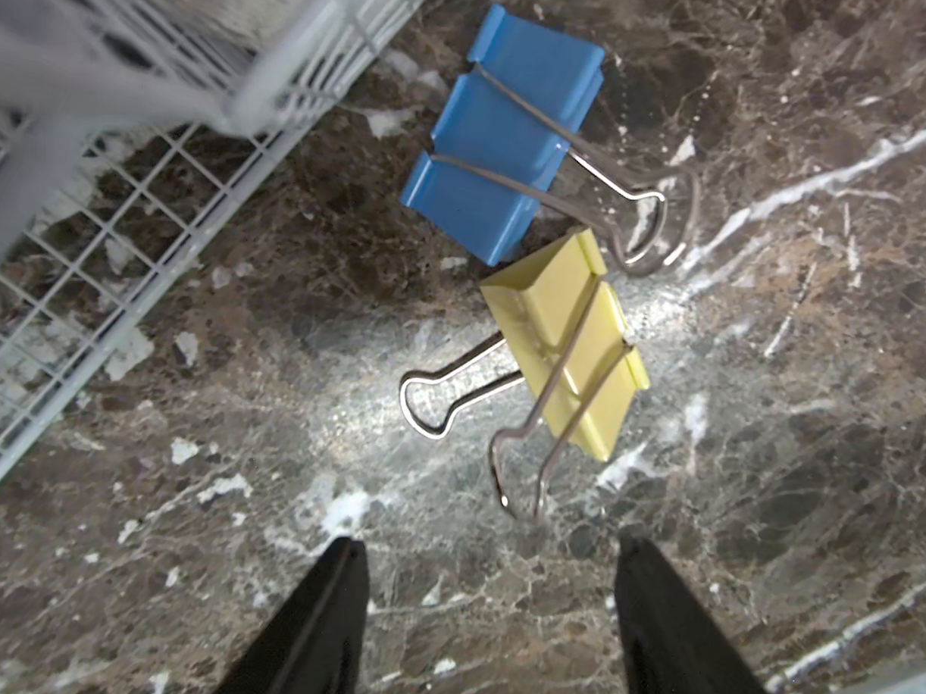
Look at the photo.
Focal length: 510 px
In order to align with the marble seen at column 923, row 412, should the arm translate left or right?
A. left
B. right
B
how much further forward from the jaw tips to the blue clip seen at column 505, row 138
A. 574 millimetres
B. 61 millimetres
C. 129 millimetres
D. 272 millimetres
B
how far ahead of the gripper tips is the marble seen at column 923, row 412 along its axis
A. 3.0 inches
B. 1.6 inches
A
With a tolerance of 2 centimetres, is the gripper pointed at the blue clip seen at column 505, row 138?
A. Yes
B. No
B
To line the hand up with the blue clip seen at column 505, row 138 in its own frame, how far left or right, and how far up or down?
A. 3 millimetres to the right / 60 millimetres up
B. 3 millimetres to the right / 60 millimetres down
A
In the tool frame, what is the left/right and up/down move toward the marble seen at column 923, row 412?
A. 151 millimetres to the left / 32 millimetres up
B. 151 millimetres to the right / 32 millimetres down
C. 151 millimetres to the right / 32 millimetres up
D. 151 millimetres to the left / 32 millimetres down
B
